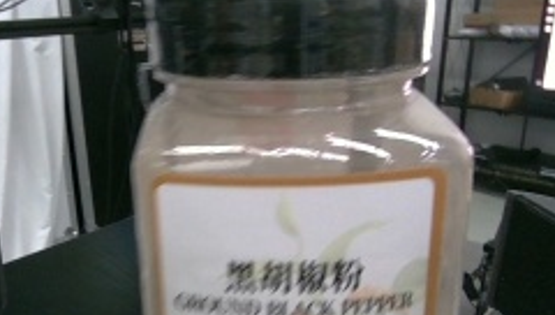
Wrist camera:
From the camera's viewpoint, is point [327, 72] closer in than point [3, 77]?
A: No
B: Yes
B
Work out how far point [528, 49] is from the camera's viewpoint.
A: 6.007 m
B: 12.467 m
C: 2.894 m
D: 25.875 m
C
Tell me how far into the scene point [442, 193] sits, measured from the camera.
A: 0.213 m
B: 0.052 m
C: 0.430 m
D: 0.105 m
D
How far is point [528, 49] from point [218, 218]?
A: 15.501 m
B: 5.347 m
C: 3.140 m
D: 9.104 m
C
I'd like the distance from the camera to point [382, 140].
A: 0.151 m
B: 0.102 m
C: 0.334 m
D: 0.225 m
B
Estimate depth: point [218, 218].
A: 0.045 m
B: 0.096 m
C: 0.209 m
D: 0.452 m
B
